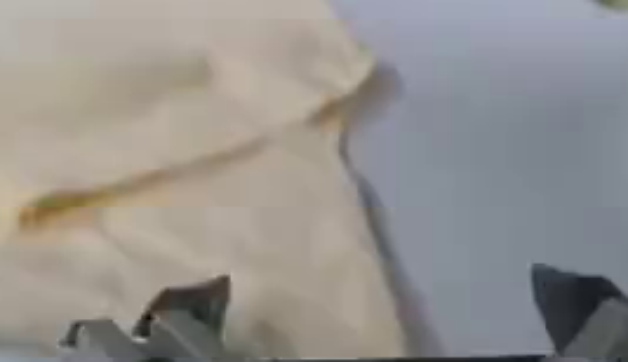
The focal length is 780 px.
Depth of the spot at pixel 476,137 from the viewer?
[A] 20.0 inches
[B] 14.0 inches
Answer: B
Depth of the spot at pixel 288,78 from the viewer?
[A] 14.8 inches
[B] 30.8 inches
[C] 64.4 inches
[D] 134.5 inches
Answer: A
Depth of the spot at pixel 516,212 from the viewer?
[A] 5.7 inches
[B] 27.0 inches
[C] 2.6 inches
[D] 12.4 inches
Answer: D
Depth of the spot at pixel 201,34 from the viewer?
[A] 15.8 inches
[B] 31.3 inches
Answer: A
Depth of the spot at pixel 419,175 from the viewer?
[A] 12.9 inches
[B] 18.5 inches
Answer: A
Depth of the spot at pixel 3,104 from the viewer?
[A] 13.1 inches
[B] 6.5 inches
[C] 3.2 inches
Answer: A
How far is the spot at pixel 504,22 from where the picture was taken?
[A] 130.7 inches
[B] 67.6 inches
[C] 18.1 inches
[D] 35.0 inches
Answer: C
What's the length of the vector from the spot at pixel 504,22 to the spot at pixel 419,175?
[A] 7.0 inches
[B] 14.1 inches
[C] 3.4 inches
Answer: A
